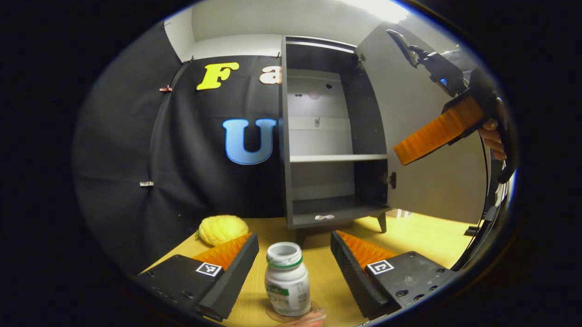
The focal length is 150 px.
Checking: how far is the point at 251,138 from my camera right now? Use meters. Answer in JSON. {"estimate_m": 0.827}
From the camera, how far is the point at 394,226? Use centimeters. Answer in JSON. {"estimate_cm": 48.4}
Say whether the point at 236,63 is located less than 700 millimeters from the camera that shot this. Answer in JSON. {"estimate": false}
